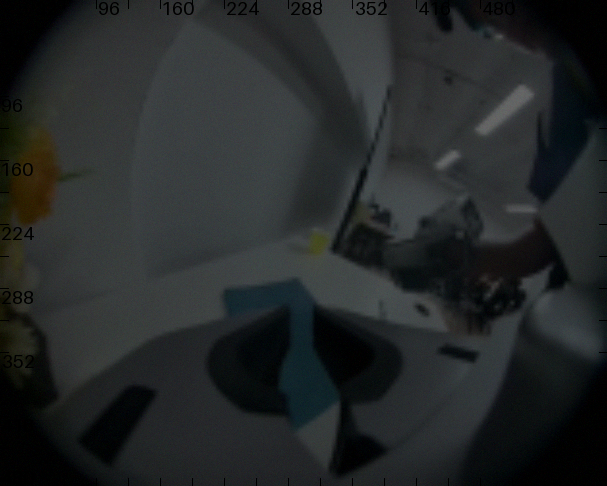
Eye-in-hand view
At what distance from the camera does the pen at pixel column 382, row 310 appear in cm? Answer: ~30.5 centimetres.
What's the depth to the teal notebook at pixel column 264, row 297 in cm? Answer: ~23.5 centimetres.
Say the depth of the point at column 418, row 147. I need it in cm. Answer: ~309.4 centimetres.
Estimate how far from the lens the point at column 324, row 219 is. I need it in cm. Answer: ~142.2 centimetres.
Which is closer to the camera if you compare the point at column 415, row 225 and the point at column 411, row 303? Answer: The point at column 411, row 303.
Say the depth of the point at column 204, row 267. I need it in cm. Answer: ~25.9 centimetres.
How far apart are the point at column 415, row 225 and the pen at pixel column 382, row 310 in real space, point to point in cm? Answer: ~544.4 centimetres.
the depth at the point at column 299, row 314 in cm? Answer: ~22.5 centimetres.
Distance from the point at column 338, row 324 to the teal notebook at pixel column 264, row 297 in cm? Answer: ~18.3 centimetres.
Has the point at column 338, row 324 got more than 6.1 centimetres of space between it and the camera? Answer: Yes.
